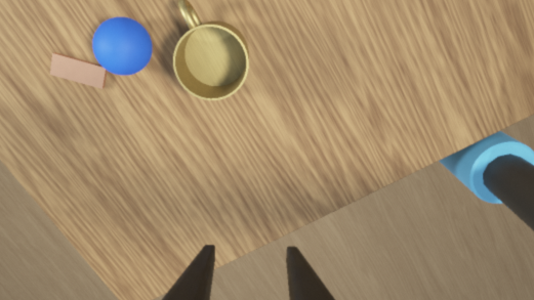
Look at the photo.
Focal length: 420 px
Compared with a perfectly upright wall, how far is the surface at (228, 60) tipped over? 90°
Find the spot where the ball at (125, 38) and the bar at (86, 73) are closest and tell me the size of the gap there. 1.7 cm
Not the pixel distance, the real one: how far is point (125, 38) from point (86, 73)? 10.0 cm
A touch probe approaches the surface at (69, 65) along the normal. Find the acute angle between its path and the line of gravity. 1°
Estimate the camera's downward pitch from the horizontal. 69°
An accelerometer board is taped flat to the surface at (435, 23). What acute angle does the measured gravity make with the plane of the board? 90°
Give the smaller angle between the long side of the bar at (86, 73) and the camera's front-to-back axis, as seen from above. 69°
